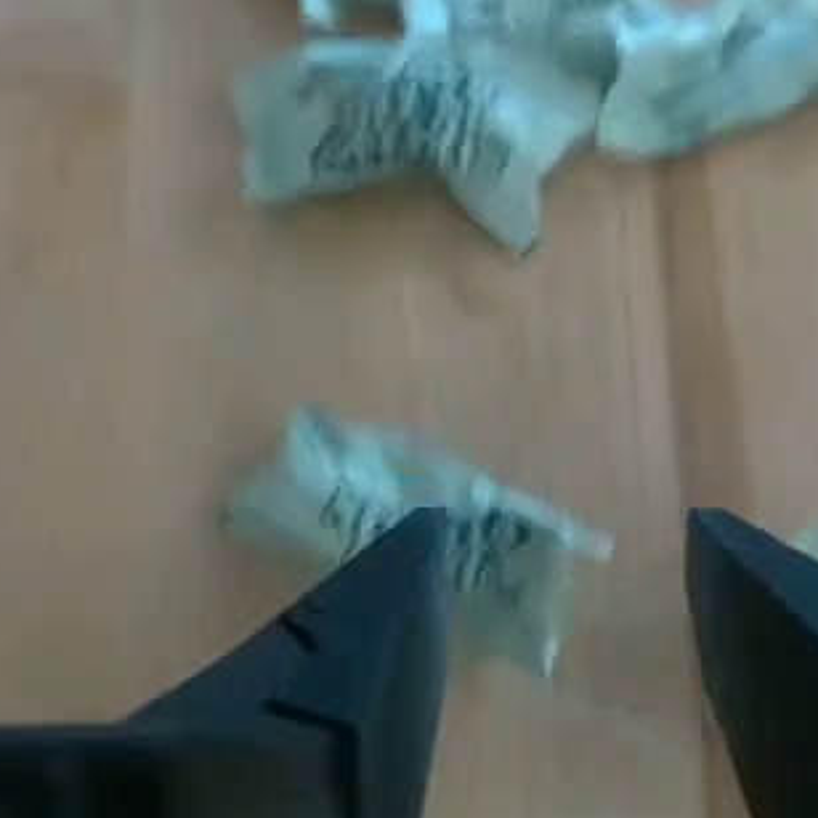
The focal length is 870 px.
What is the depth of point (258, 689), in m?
0.063
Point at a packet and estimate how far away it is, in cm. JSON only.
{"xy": [365, 110], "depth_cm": 13.1}
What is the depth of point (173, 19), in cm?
14.4
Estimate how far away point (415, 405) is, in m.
0.137
